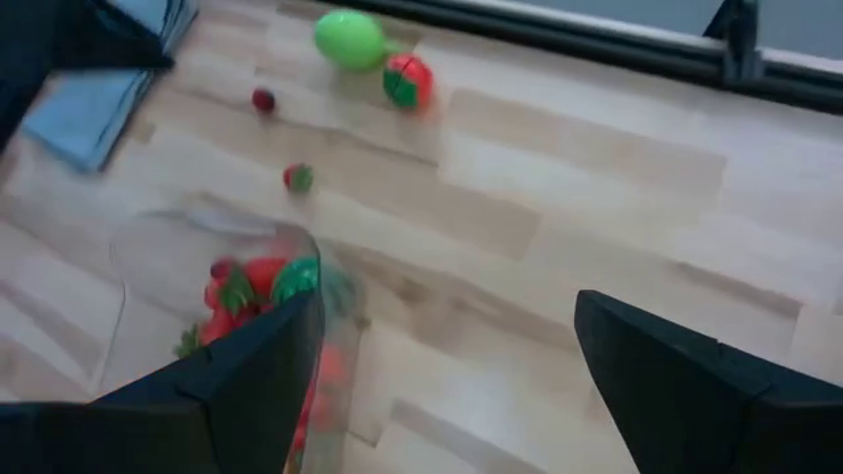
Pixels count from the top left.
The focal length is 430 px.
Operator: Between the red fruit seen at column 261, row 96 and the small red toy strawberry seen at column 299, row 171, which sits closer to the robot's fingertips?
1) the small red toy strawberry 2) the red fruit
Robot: 1)
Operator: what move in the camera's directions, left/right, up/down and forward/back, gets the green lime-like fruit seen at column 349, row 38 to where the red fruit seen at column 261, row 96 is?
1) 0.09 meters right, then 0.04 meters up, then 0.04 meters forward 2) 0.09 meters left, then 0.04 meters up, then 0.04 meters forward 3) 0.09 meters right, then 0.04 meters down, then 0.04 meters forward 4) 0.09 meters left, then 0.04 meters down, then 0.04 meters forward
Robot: 4)
